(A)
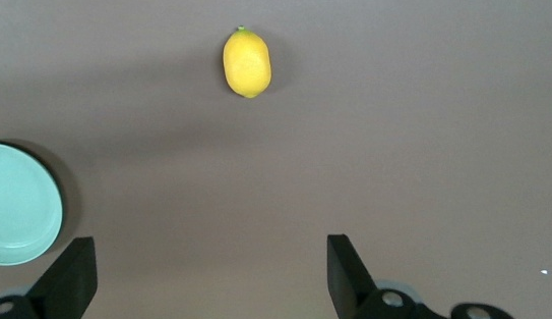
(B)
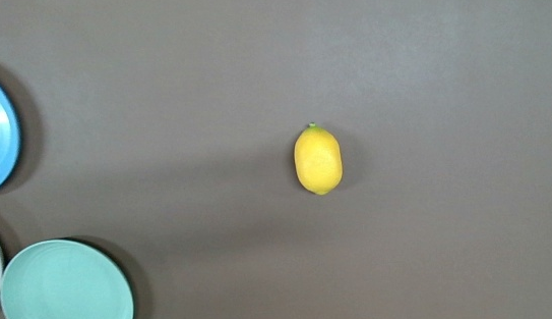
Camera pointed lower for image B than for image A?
no
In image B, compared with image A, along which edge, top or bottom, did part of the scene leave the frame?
bottom
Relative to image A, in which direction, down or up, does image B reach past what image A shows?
up
